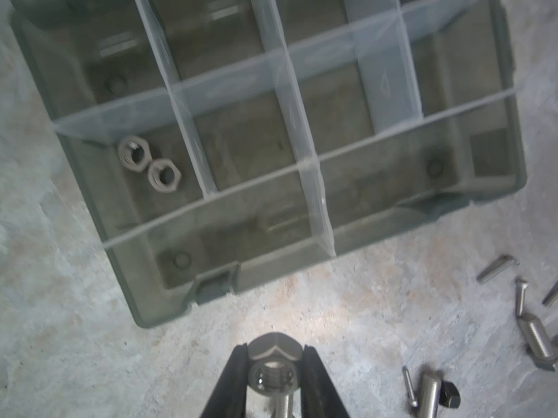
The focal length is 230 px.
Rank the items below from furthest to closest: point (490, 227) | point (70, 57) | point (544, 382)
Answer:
point (544, 382) → point (490, 227) → point (70, 57)

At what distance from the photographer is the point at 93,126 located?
14.7 centimetres

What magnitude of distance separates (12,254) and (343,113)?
29.7 cm

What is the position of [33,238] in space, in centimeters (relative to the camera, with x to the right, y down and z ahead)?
(-20.3, 2.3, 18.5)

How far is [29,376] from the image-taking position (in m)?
0.192

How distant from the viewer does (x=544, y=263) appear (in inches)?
9.52

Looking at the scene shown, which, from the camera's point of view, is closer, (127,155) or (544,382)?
(127,155)

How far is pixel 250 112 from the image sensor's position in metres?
0.196

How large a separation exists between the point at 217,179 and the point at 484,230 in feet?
0.834

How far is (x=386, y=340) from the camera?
229mm

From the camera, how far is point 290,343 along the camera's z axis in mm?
99

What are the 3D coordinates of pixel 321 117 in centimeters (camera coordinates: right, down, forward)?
(3.5, -7.1, 20.3)

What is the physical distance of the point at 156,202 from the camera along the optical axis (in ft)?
0.629

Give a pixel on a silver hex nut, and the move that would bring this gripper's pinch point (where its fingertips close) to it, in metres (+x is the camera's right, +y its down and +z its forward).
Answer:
(274, 347), offset (0.002, -0.001, 0.004)

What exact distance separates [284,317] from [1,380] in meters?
0.256

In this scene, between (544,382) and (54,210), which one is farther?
(544,382)

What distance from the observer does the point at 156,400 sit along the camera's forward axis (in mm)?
207

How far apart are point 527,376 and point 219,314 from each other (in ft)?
1.086
